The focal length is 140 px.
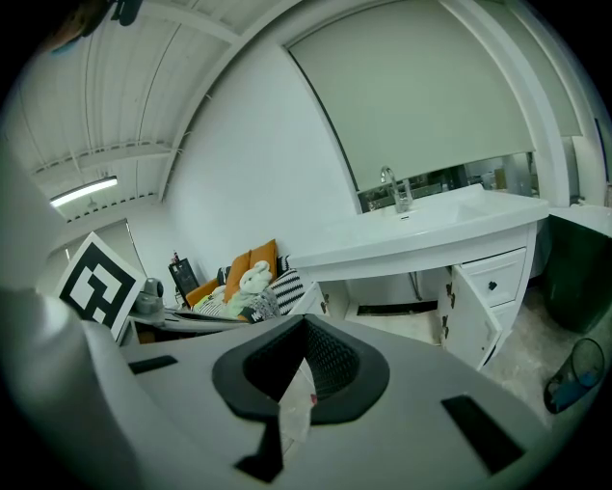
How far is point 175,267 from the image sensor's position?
223.8cm

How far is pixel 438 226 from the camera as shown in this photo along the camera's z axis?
354 millimetres

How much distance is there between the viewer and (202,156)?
1.470 m

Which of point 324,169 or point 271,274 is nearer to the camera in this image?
point 324,169

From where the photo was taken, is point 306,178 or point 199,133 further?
point 199,133

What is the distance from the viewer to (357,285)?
1089 mm

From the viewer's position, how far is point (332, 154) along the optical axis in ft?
2.791

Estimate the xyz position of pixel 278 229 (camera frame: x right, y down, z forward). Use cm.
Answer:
(-25.0, -14.2, 127.6)

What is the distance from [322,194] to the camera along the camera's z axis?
978 millimetres

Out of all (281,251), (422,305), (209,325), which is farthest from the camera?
(281,251)

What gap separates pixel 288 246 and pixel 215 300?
117.8cm

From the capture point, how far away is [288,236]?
4.102 ft

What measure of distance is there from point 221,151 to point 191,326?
1.817 meters

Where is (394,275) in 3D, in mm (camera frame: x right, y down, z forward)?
(628, 216, 927)

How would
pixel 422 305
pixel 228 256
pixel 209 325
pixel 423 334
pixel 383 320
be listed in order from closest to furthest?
pixel 209 325
pixel 423 334
pixel 383 320
pixel 422 305
pixel 228 256

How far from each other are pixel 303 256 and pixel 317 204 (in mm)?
565

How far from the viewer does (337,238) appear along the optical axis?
65.7 cm

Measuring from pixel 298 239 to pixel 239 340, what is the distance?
115.1cm

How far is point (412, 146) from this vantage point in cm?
73.1

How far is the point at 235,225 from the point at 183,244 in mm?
2448

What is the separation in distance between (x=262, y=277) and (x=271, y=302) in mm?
230

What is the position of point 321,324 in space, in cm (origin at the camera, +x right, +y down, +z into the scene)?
(1.0, 5.2, 8.8)

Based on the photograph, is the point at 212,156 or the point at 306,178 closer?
the point at 306,178
